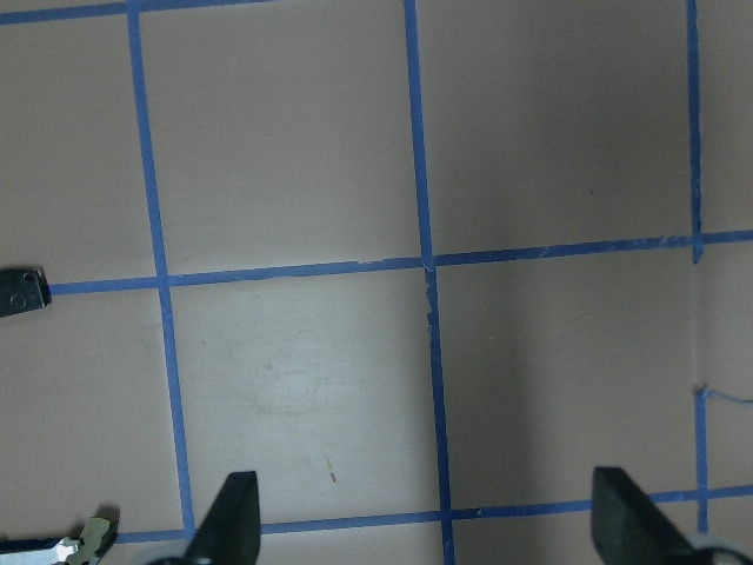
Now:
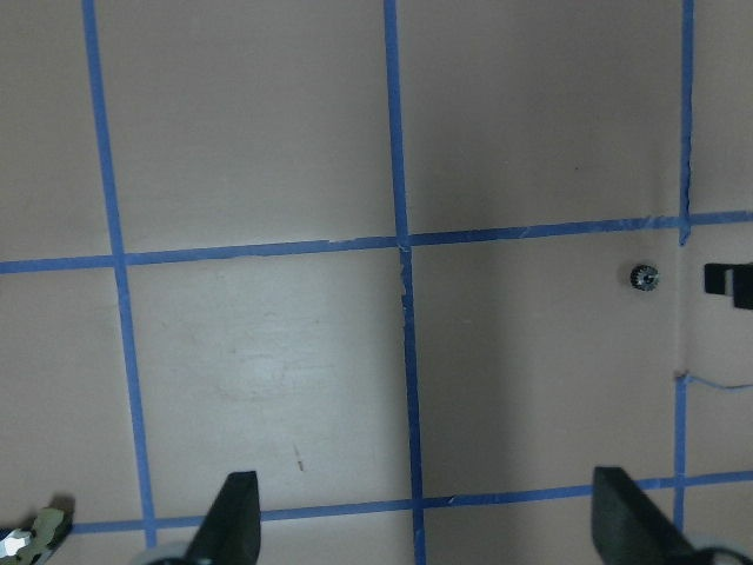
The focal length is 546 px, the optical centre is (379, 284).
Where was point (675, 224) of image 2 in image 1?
[688, 243]
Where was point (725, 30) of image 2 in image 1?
[730, 60]
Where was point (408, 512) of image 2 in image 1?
[437, 524]
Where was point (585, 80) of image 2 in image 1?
[598, 109]
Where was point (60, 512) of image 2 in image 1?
[106, 522]
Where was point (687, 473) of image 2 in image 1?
[710, 486]
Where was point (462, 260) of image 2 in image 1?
[485, 279]
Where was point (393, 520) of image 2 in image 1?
[422, 532]
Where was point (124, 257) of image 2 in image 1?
[167, 278]
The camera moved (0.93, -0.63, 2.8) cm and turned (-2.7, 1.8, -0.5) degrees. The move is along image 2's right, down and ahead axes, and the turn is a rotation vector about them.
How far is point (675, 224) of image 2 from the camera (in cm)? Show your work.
Match in image 1: (688, 243)
Lens distortion: small
Corrected for the turn = (688, 243) rotated by (2.7, -1.8, 0.5) degrees = (668, 221)
Parallax in x = 668 - 675 = -7 px, too small to triangulate
Depth by eye: about 47.1 cm
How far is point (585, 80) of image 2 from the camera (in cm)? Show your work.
Match in image 1: (598, 109)
Lens distortion: small
Corrected for the turn = (598, 109) rotated by (2.7, -1.8, 0.5) degrees = (583, 84)
Parallax in y = 84 - 80 = 4 px, too small to triangulate
Depth by eye: about 45.3 cm
